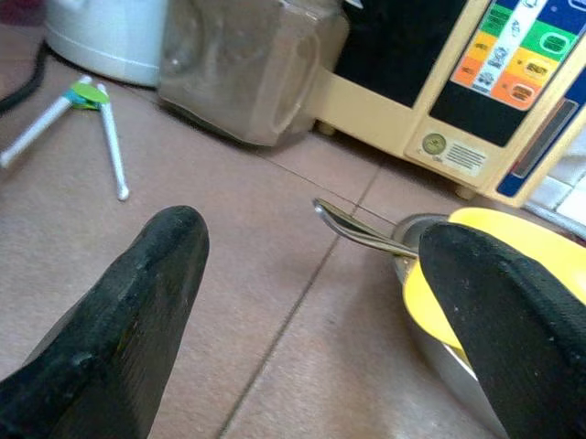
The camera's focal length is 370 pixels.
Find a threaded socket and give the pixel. Not in the image
Where in the image do you see a metal utensil, and how far from the camera (in centimeters)? x=353, y=230, 15.2 cm
Next, the distance between point x=268, y=162 and point x=260, y=54. 7.8 cm
